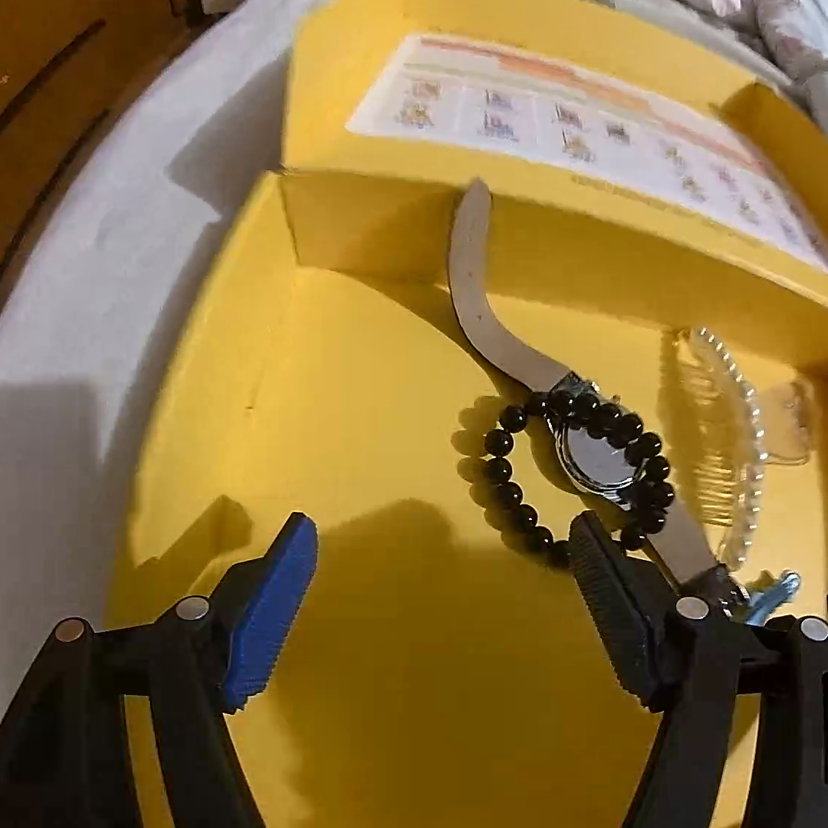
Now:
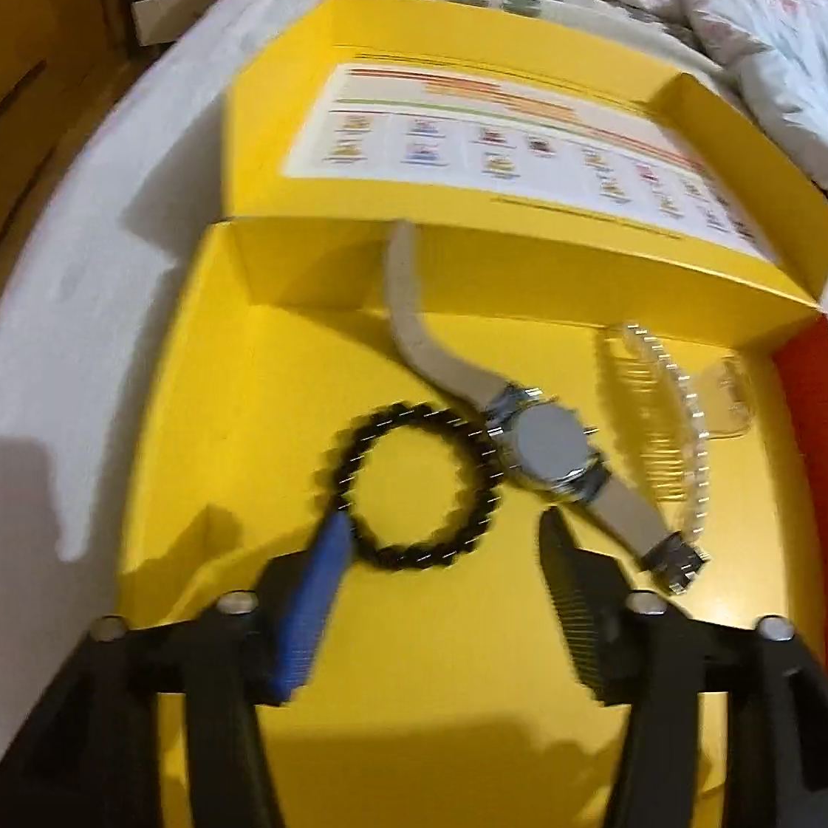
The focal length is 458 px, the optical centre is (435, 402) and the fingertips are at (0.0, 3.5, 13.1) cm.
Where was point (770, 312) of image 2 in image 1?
out of view
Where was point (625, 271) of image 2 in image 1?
[700, 272]
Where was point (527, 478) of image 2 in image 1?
[574, 479]
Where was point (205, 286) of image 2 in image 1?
[249, 240]
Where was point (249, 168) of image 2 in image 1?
[310, 120]
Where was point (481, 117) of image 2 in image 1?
[557, 98]
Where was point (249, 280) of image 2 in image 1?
[298, 238]
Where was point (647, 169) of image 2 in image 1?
[723, 171]
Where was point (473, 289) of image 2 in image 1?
[540, 270]
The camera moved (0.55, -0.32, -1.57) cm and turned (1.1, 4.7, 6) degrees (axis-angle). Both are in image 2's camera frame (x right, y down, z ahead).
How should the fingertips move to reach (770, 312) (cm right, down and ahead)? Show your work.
Match in image 1: out of view, so can't triangulate
Estimated depth ≈ 20.6 cm
Right of the camera ≈ 19.0 cm
Down from the camera ≈ -5.1 cm
Offset = (right, down, depth) − fingertips = (19.0, -5.1, 20.6) − (0.0, 3.5, 13.1) = (19.0, -8.6, 7.5) cm
If I closed now, would that point be between the fingertips? no
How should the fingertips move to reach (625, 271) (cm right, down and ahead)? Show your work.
Match in image 1: (700, 272)
Lens distortion: too large to triangulate
Estimated depth ≈ 18.8 cm
Right of the camera ≈ 8.6 cm
Down from the camera ≈ -5.9 cm
Offset = (right, down, depth) − fingertips = (8.6, -5.9, 18.8) − (0.0, 3.5, 13.1) = (8.6, -9.4, 5.7) cm
If I closed now, would that point be between the fingertips? no
